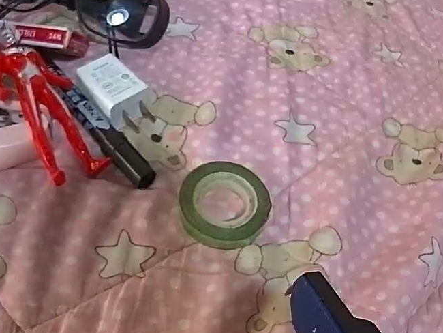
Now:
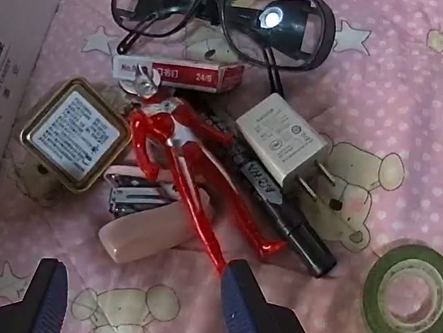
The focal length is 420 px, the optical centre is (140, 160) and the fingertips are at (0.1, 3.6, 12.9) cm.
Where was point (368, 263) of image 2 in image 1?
[183, 177]
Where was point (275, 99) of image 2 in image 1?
[110, 57]
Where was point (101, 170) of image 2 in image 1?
out of view
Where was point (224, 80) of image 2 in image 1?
[71, 41]
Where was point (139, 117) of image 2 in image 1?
out of view
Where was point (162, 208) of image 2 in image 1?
[8, 127]
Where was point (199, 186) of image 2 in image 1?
[41, 111]
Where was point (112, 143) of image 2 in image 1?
out of view
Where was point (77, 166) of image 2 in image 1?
out of view
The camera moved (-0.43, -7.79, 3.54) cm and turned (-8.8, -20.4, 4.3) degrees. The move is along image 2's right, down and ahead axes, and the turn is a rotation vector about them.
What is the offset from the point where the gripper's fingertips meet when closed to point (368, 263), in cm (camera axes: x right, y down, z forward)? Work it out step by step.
Same point in image 1: (183, 177)
Lens distortion: too large to triangulate
Depth ≈ 17.4 cm
Right of the camera ≈ 10.8 cm
Down from the camera ≈ 4.9 cm
Offset = (right, down, depth) - fingertips = (10.8, 4.9, 17.4) - (0.1, 3.6, 12.9) = (10.7, 1.3, 4.5) cm
Would closing now pinch that exact spot? no
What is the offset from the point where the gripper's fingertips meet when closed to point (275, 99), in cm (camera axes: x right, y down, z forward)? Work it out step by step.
Same point in image 1: (110, 57)
Lens distortion: small
Corrected for the turn = (110, 57) rotated by (8.8, 20.4, -4.3) degrees = (254, -24)
Parallax in y = -24 - 99 = -123 px
Pixels from centre = -24 - 160 = -184 px
Depth = (focal length · move down - pixels from centre · move ahead) / parallax = (420 · (-7.79) - (-184) · 3.54) / (-123) = (-3271.8 - (-651.36)) / (-123) = -2620.44 / (-123) = 21.3 cm
Right of the camera ≈ 7.1 cm
Down from the camera ≈ -3.2 cm
Offset = (right, down, depth) - fingertips = (7.1, -3.2, 21.3) - (0.1, 3.6, 12.9) = (7.0, -6.8, 8.4) cm
Would closing now pinch that exact spot? no
